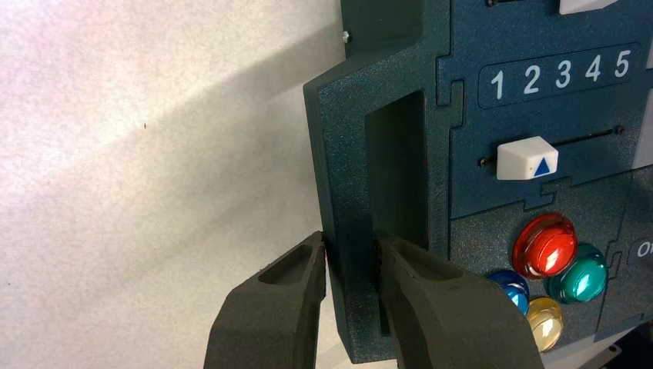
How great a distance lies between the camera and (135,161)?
0.17 m

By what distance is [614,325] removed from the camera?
0.645 ft

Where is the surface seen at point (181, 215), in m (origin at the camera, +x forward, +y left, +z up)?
(0.189, 0.082, -0.017)

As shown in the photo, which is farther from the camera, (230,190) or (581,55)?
(230,190)

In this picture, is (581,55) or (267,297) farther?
(581,55)

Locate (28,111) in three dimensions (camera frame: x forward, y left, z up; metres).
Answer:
(0.153, 0.137, 0.035)

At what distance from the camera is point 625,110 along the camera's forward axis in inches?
5.65

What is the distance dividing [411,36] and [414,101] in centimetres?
2.2

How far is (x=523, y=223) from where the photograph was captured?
5.82 inches

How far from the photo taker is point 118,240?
183 millimetres

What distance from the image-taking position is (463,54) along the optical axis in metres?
0.11

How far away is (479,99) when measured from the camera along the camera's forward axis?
120 mm

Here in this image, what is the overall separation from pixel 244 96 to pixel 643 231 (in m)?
0.22

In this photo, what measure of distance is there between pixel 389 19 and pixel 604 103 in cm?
9.8

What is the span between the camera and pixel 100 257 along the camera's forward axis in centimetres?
18.3

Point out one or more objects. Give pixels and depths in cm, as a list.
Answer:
- white slider (527,157): 11.8 cm
